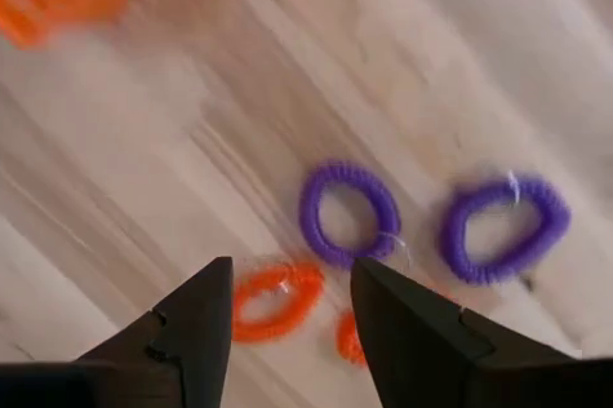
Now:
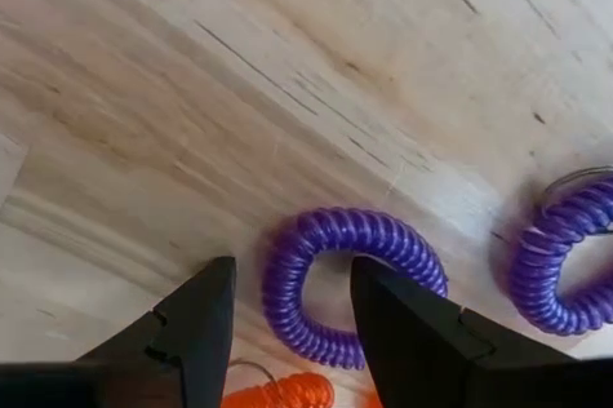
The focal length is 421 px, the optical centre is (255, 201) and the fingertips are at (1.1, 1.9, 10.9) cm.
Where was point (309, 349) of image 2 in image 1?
[321, 250]
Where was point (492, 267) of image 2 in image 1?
[431, 230]
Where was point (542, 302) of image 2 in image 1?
[458, 258]
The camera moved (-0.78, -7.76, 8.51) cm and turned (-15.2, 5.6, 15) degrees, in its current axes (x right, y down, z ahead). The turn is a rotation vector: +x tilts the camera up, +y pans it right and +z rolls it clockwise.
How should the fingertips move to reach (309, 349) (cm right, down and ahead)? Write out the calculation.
In image 1: (321, 250)
Lens distortion: small
Corrected for the turn = (321, 250) rotated by (15.2, -5.6, -15) degrees = (276, 125)
Disparity in y = 125 - 349 = -224 px
Pixels from centre = 125 - 201 = -76 px
Depth = (focal length * move down - pixels from centre * move ahead) / disparity = (421 * (-7.76) - (-76) * 8.51) / (-224) = (-3266.96 - (-646.76)) / (-224) = -2620.2 / (-224) = 11.7 cm
Right of the camera = (x - centre x) * depth / focal length = (309 - 255) * 11.7 / 421 = 1.5 cm
Down from the camera = (y - centre y) * depth / focal length = (349 - 201) * 11.7 / 421 = 4.1 cm
Offset = (right, down, depth) - fingertips = (1.5, 4.1, 11.7) - (1.1, 1.9, 10.9) = (0.4, 2.2, 0.8) cm
Between the fingers? no
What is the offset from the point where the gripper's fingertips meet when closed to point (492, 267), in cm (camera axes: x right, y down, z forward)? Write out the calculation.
In image 1: (431, 230)
Lens distortion: small
Corrected for the turn = (431, 230) rotated by (15.2, -5.6, -15) degrees = (376, 78)
Disparity in y = 78 - 267 = -189 px
Pixels from centre = 78 - 201 = -123 px
Depth = (focal length * move down - pixels from centre * move ahead) / disparity = (421 * (-7.76) - (-123) * 8.51) / (-189) = (-3266.96 - (-1046.73)) / (-189) = -2220.23 / (-189) = 11.7 cm
Right of the camera = (x - centre x) * depth / focal length = (492 - 255) * 11.7 / 421 = 6.6 cm
Down from the camera = (y - centre y) * depth / focal length = (267 - 201) * 11.7 / 421 = 1.8 cm
Offset = (right, down, depth) - fingertips = (6.6, 1.8, 11.7) - (1.1, 1.9, 10.9) = (5.5, -0.1, 0.8) cm
Between the fingers? no
